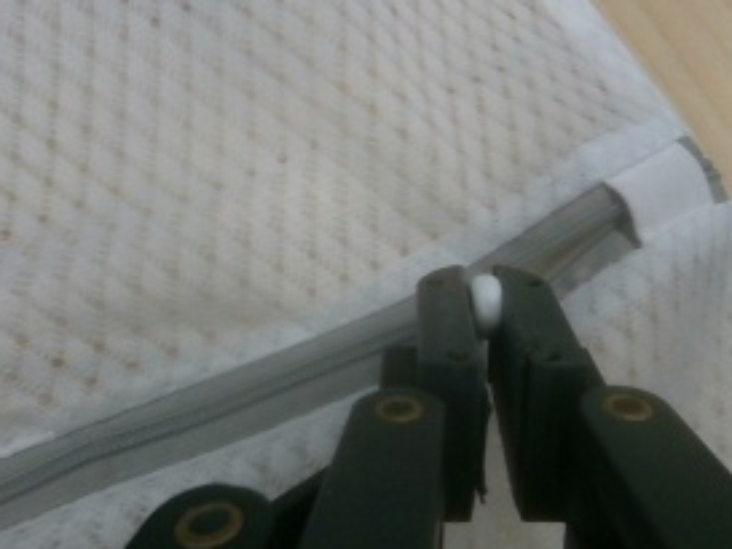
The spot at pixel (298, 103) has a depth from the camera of 14.1 centimetres.
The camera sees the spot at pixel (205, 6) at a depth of 14.2 centimetres.
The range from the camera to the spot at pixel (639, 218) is 13.3 centimetres.
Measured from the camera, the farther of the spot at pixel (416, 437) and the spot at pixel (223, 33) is the spot at pixel (223, 33).
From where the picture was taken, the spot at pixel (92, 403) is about 12.0 centimetres away.
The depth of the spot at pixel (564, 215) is 13.5 centimetres.
